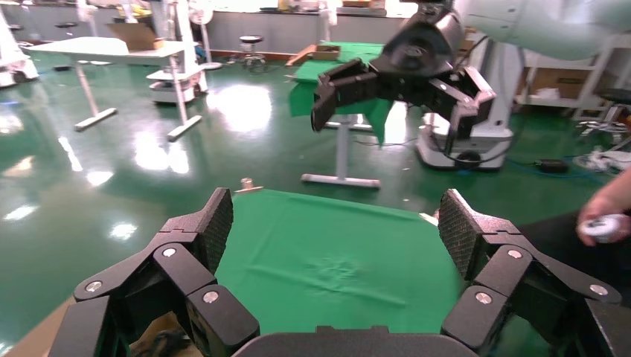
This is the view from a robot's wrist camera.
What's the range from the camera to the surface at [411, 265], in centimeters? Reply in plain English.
The surface at [411, 265] appears at a camera distance of 72.6 centimeters.
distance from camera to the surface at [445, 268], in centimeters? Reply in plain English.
The range from the camera to the surface at [445, 268] is 72.2 centimeters.
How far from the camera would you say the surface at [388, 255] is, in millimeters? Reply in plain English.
The distance between the lens and the surface at [388, 255] is 750 millimeters.
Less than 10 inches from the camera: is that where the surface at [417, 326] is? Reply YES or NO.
NO.
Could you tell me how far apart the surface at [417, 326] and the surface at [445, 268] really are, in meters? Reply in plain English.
The vector from the surface at [417, 326] to the surface at [445, 268] has a length of 0.172 meters.
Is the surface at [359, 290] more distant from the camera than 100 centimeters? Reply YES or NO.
NO.
